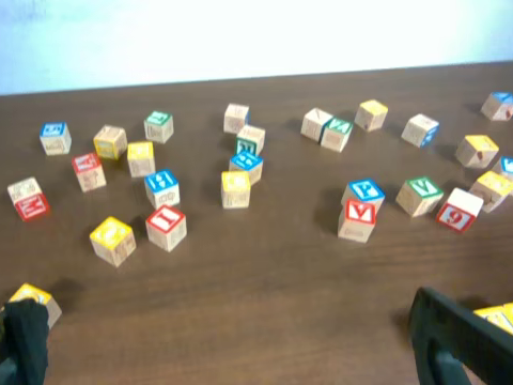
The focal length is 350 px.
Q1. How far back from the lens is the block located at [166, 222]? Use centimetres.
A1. Roughly 34.8 cm

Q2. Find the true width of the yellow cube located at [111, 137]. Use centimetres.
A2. Roughly 4.1 cm

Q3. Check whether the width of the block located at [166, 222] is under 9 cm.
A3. Yes

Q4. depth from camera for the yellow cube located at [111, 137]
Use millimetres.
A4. Roughly 443 mm

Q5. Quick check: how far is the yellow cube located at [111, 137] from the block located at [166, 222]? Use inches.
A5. Roughly 6.4 in

